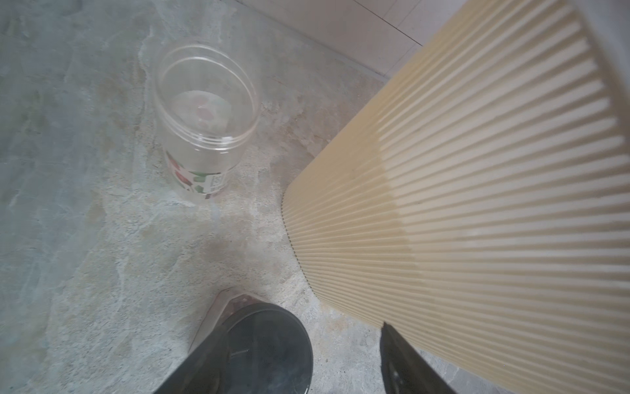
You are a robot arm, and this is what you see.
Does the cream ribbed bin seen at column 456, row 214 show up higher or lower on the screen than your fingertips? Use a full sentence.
In the shot, the cream ribbed bin seen at column 456, row 214 appears higher than the fingertips.
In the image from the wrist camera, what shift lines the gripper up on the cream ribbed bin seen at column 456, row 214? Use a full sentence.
Relative to where the gripper currently aims, the cream ribbed bin lies 7.9cm to the right and 3.2cm up.
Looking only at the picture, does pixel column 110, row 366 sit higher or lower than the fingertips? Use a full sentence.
In the picture, pixel column 110, row 366 appears lower than the fingertips.
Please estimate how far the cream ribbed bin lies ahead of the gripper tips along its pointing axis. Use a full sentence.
In the pointing direction, the distance still to close between the jaws and the cream ribbed bin is 4.0cm.
